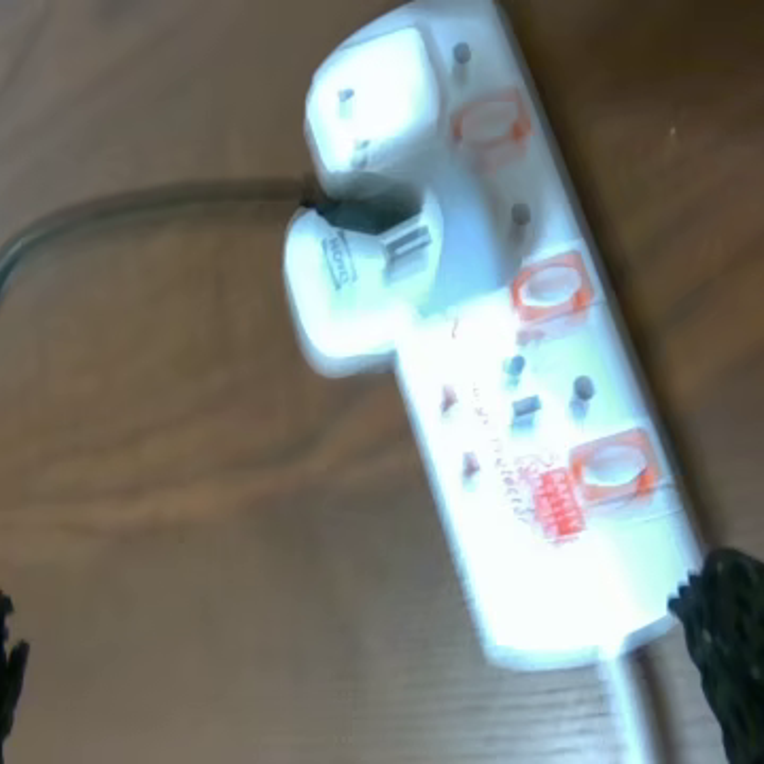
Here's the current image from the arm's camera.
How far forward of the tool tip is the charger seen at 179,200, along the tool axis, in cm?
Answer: 25.3 cm
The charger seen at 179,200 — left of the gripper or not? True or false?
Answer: true
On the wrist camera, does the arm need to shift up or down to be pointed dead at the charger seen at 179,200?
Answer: up
